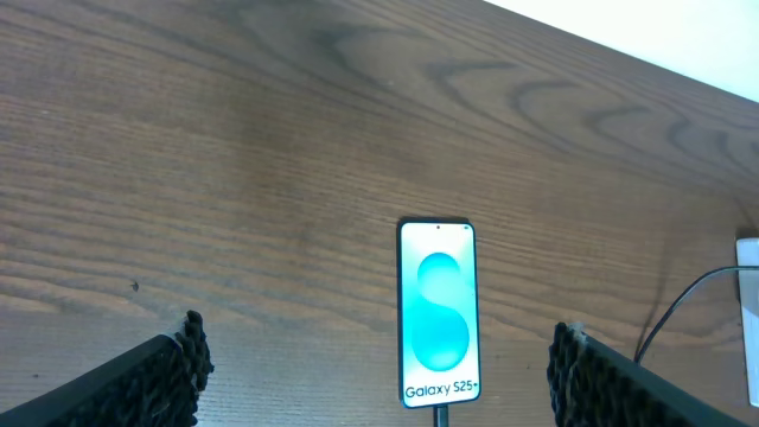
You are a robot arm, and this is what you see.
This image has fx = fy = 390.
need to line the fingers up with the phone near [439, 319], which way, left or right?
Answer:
right
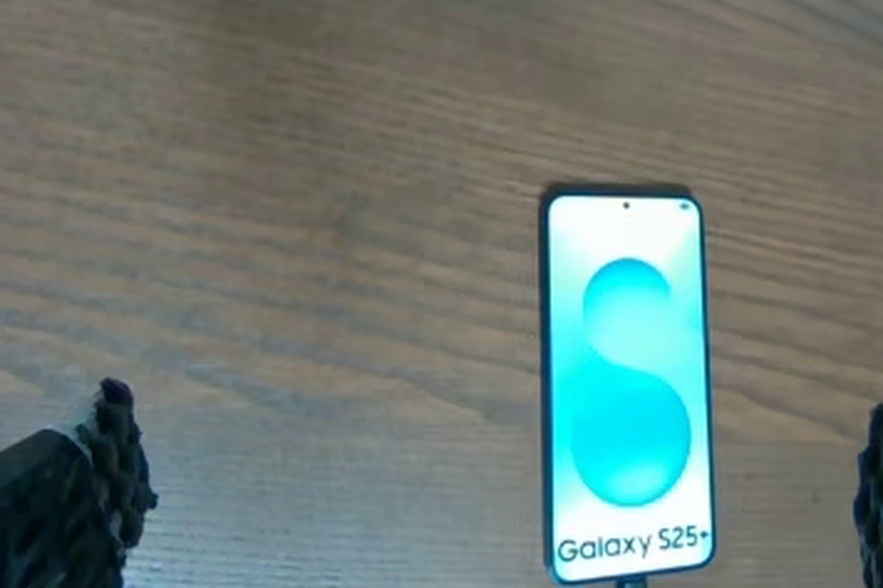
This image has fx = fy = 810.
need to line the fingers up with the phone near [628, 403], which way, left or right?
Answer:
right
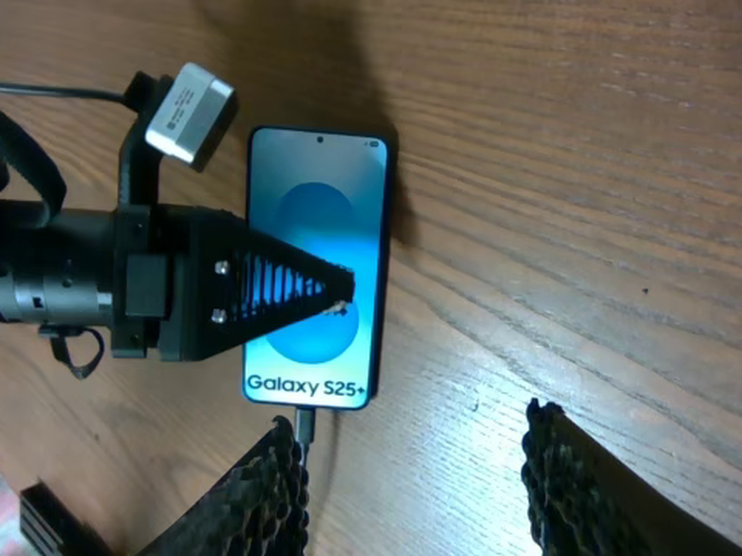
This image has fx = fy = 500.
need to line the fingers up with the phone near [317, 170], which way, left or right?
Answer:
left
